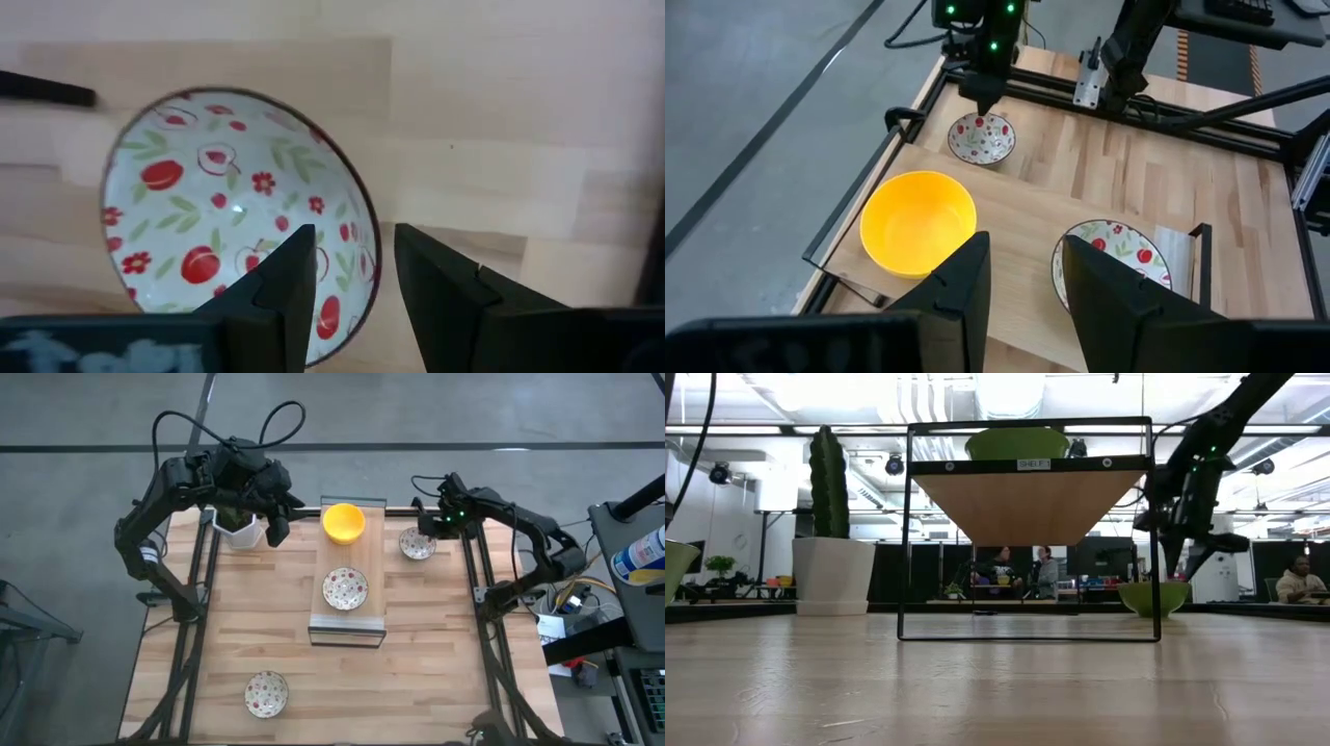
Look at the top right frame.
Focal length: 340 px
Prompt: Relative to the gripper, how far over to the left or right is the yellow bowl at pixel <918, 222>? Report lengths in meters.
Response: left 0.11

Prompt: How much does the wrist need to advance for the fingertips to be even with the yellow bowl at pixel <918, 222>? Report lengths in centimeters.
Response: 28

